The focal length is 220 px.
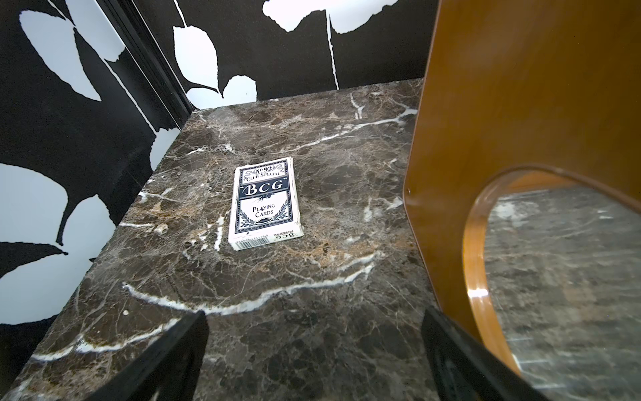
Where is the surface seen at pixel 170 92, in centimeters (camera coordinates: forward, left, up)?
(39.7, 25.6, 16.9)

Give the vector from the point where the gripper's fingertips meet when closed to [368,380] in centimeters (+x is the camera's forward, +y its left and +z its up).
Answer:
(4.2, -3.3, -5.6)

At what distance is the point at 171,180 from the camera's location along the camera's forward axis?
0.958 feet

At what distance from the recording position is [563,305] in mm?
144

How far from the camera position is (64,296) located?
245 millimetres

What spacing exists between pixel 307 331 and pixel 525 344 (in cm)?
13.5

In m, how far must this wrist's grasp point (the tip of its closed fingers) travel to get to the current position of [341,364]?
0.073

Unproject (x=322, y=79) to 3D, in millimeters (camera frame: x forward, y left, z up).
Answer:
(389, -13, 187)

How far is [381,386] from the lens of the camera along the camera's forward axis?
13.5cm

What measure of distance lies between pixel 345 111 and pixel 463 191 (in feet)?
0.801

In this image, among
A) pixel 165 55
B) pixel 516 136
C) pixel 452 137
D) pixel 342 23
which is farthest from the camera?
pixel 165 55

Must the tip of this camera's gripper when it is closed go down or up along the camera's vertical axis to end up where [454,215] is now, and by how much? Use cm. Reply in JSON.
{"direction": "up", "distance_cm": 4.0}

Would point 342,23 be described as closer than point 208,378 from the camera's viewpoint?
No

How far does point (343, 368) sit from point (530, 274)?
0.473ft

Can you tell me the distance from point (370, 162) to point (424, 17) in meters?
0.239

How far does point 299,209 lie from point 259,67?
28.6 cm

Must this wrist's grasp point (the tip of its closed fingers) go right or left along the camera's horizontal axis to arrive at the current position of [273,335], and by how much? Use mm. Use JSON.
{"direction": "left", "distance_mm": 30}

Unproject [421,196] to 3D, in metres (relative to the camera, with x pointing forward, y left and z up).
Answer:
(0.166, -0.079, -0.001)

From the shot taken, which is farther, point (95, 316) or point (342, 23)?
point (342, 23)

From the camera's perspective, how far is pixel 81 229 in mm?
264

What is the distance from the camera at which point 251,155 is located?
0.979ft

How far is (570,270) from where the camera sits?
0.156m

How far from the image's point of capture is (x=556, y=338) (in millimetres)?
135

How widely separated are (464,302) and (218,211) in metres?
0.227

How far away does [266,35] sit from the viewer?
0.348m

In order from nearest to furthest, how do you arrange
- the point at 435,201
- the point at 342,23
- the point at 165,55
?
the point at 435,201 < the point at 342,23 < the point at 165,55

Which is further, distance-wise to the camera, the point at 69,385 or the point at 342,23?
the point at 342,23
